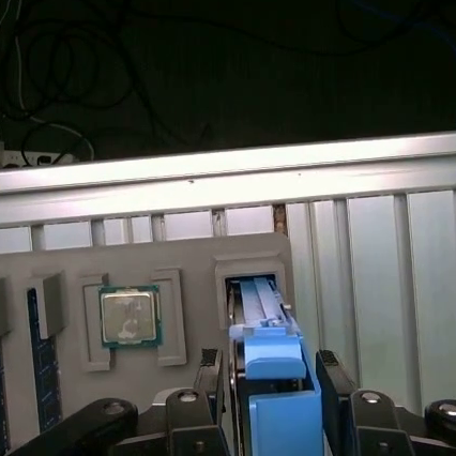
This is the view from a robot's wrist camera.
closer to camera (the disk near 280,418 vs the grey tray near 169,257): The disk
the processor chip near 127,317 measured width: 0.04 metres
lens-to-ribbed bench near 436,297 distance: 0.28 metres
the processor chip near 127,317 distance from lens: 0.26 metres
